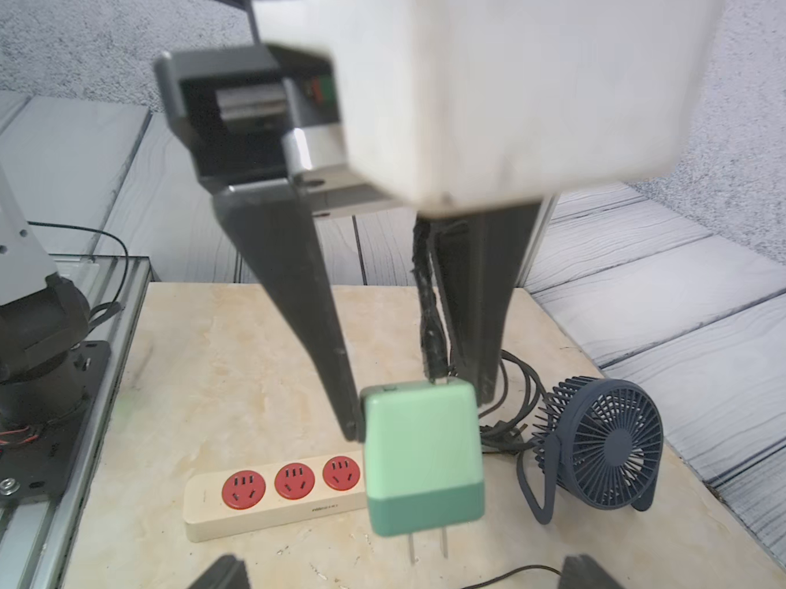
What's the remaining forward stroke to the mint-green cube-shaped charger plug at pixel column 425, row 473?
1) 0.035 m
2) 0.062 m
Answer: 1) 0.035 m
